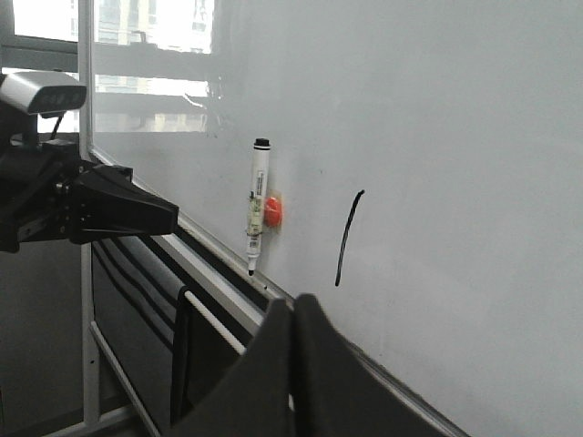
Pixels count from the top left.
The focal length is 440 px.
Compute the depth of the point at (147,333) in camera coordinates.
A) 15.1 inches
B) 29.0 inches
B) 29.0 inches
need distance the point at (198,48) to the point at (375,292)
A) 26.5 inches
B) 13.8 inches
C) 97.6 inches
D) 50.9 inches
B) 13.8 inches
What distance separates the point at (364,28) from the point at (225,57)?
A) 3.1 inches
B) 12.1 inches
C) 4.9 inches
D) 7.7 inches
D) 7.7 inches
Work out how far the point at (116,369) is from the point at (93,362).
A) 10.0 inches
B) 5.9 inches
A) 10.0 inches
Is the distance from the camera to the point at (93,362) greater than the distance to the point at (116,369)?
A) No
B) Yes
B) Yes
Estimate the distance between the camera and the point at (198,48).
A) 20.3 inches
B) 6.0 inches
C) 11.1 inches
A) 20.3 inches
